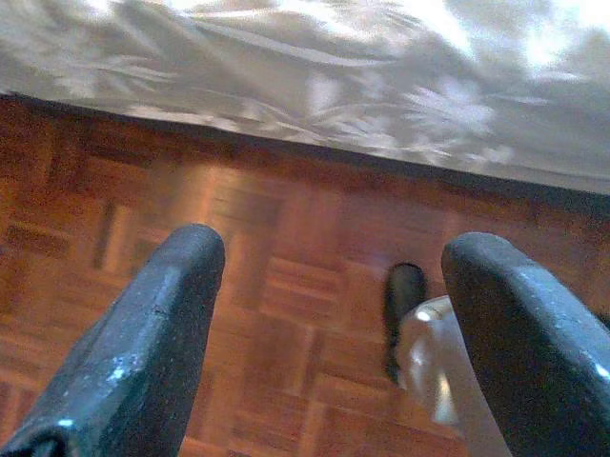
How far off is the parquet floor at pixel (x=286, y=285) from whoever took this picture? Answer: I'd estimate 67.3cm.
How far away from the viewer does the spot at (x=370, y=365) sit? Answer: About 66.8cm from the camera.
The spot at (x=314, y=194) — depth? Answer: Estimated at 66.4cm.
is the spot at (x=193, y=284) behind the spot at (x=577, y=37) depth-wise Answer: No
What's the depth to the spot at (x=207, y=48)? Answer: I'd say 33.4cm.
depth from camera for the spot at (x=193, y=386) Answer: About 7.9cm from the camera.
